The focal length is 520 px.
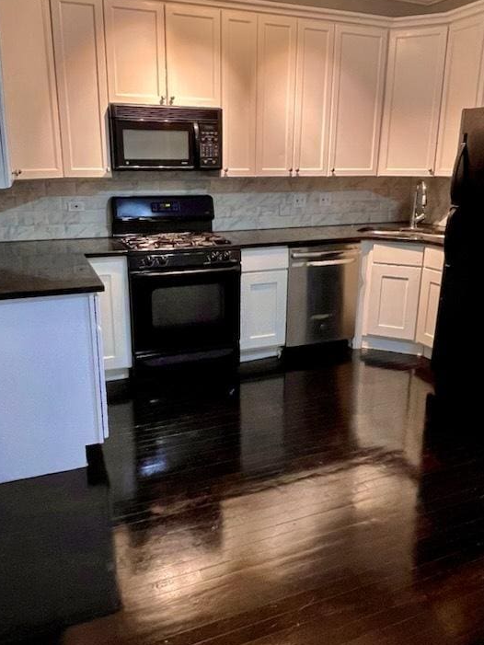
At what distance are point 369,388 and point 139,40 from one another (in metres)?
2.67

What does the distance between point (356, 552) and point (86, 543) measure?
1.05m

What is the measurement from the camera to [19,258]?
295 cm

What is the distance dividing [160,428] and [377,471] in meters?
1.20

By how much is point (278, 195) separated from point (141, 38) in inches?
59.5

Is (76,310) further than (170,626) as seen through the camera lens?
Yes

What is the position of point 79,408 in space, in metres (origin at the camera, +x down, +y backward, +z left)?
(0.41, -2.50, 0.77)

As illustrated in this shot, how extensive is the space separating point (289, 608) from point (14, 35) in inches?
121

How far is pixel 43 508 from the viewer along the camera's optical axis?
2266 mm

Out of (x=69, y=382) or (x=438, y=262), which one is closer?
(x=69, y=382)

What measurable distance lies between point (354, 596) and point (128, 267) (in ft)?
7.23

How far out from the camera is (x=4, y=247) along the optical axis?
3.28 metres

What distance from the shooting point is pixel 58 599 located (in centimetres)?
179

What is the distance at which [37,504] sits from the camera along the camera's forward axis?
2292mm

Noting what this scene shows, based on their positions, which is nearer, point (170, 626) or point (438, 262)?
point (170, 626)

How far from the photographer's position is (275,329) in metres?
3.83

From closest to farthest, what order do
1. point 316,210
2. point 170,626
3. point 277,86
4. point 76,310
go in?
point 170,626 < point 76,310 < point 277,86 < point 316,210

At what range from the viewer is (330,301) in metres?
3.95

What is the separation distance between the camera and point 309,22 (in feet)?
11.8

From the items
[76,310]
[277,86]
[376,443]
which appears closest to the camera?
[76,310]

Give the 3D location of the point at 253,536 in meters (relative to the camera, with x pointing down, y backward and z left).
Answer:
(0.86, -2.10, -0.05)

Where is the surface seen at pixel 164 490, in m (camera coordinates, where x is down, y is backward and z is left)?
(0.76, -2.39, 0.35)

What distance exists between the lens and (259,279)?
3.64 m
